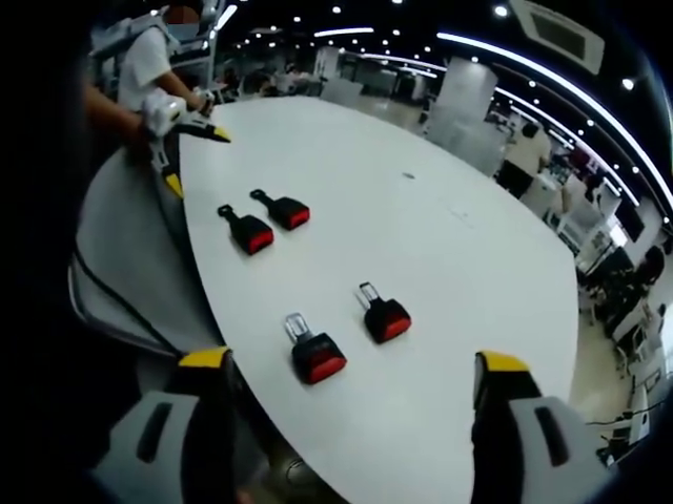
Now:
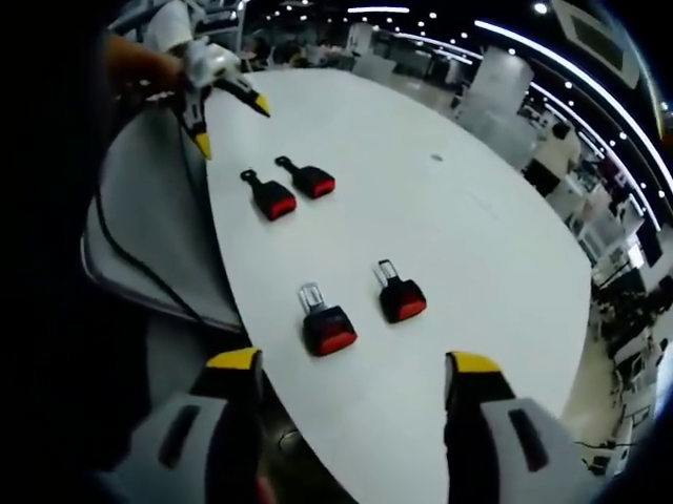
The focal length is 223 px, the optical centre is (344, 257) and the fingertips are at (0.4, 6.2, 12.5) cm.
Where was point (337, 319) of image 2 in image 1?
[324, 346]
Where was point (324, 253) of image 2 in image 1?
[305, 282]
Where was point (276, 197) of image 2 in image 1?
[253, 231]
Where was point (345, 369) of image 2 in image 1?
[338, 394]
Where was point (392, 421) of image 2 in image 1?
[393, 438]
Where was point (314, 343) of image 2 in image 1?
[305, 372]
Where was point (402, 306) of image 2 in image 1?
[387, 325]
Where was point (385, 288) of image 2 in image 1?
[368, 310]
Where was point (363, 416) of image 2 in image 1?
[363, 437]
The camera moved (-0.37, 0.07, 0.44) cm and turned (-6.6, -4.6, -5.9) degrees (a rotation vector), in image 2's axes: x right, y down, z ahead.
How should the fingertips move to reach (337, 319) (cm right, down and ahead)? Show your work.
Same point in image 1: (324, 346)
Lens distortion: small
With the camera's turn undone = (324, 346) rotated by (6.6, 4.6, 5.9) degrees = (335, 316)
Disparity in y = 316 - 319 = -3 px, too small to triangulate
Depth ≈ 22.7 cm
Right of the camera ≈ -0.8 cm
Down from the camera ≈ 6.5 cm
From the fingertips = (right, down, depth) - fingertips = (-0.8, 6.5, 22.7) - (0.4, 6.2, 12.5) = (-1.2, 0.3, 10.2) cm
Would the fingertips close on that exact spot? no
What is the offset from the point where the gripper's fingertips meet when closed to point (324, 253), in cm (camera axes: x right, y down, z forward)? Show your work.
Same point in image 1: (305, 282)
Lens distortion: small
With the camera's turn undone = (305, 282) rotated by (6.6, 4.6, 5.9) degrees = (322, 253)
Disparity in x = 322 - 324 = -2 px, too small to triangulate
Depth ≈ 31.0 cm
Right of the camera = (x - centre x) * depth / focal length = (324 - 344) * 31.0 / 223 = -2.8 cm
Down from the camera = (y - centre y) * depth / focal length = (253 - 257) * 31.0 / 223 = -0.6 cm
From the fingertips = (right, down, depth) - fingertips = (-2.8, -0.6, 31.0) - (0.4, 6.2, 12.5) = (-3.2, -6.8, 18.5) cm
Would the fingertips close on that exact spot? no
